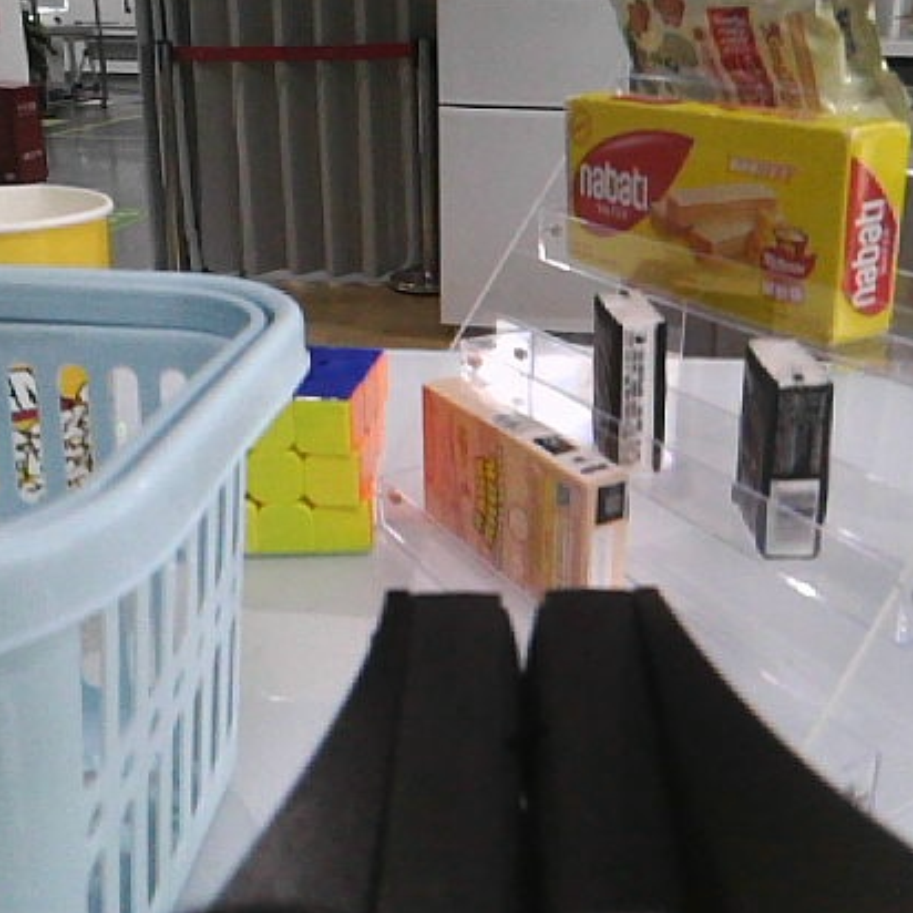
- Before I do anything, I need to know how wide the orange box at (754, 213) is. Measure in metres.
- 0.093 meters
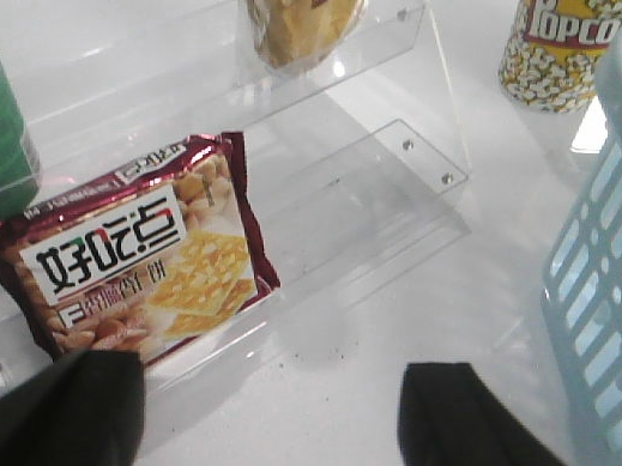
- Before I do anything, I need to know how wide the maroon biscuit packet at (140, 258) is. Measure in metres.
- 0.133 meters
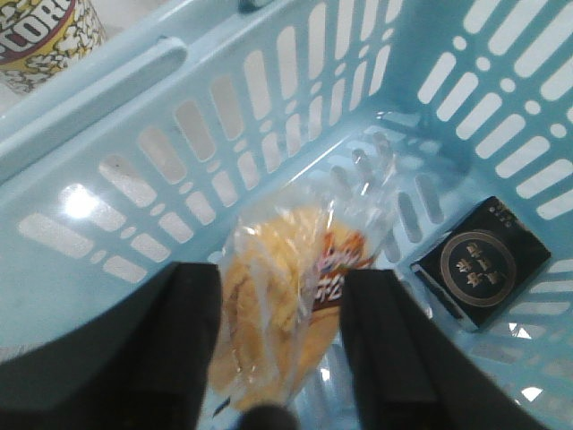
- Before I do anything, I need to know how wide the black tissue packet at (478, 268) is. Measure in metres.
- 0.074 meters
